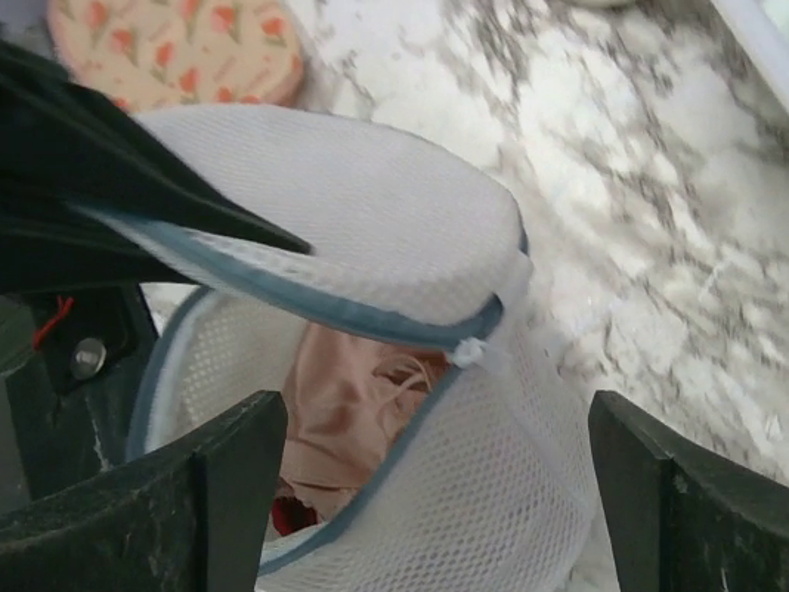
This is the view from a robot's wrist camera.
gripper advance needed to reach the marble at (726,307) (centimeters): 12.6
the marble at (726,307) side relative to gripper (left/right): right
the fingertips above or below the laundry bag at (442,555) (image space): above
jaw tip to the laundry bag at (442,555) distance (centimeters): 8.7
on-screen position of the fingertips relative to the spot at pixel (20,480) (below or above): above
